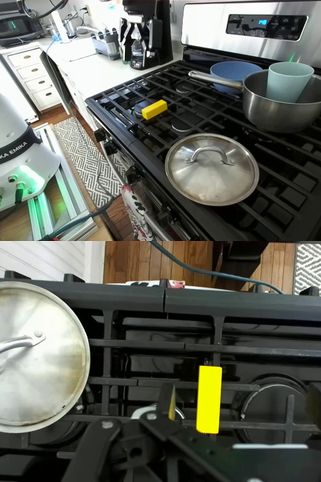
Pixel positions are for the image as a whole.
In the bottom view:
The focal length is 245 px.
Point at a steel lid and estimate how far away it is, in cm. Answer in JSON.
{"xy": [36, 374], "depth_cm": 31.2}
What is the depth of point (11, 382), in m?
0.310
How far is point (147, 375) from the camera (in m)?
0.361
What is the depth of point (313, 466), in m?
0.086
